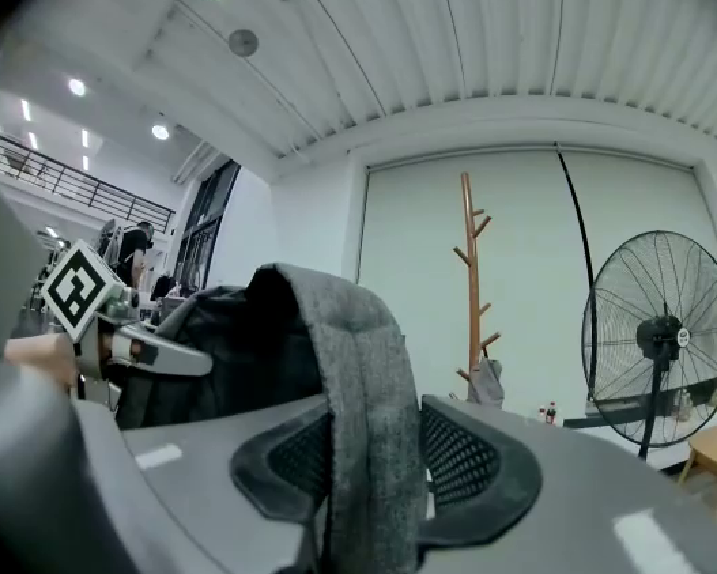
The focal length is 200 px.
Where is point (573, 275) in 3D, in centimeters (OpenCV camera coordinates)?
(136.8, -9.1, 90.1)

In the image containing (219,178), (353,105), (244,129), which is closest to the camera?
(353,105)

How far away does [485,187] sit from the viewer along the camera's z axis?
130.6 cm

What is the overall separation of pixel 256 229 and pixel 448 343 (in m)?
2.279

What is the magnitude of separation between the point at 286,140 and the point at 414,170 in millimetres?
1425

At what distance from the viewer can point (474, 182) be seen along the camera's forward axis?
4.441 ft

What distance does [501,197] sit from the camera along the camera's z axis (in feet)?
4.035

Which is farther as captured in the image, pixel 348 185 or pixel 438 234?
pixel 348 185

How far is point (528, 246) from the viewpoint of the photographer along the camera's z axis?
42.72 inches

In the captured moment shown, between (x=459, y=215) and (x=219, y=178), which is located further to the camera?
(x=219, y=178)

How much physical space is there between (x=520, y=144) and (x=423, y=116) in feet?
2.746

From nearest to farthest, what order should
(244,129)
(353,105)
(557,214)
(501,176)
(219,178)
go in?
(557,214)
(501,176)
(353,105)
(244,129)
(219,178)

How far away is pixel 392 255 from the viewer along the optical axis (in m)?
1.563

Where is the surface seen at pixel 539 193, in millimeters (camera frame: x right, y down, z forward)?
(1295, -710, 1090)

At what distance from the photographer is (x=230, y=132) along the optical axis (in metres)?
1.705

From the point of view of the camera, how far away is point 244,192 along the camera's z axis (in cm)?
267.9

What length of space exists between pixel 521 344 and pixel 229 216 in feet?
11.959

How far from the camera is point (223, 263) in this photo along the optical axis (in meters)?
2.500

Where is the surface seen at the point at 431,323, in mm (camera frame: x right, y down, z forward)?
(495, 245, 1315)

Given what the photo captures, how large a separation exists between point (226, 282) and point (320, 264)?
4.946 feet

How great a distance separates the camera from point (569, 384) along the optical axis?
0.790 m

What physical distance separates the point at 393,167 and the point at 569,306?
1798 millimetres

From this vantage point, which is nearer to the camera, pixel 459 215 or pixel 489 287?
pixel 489 287
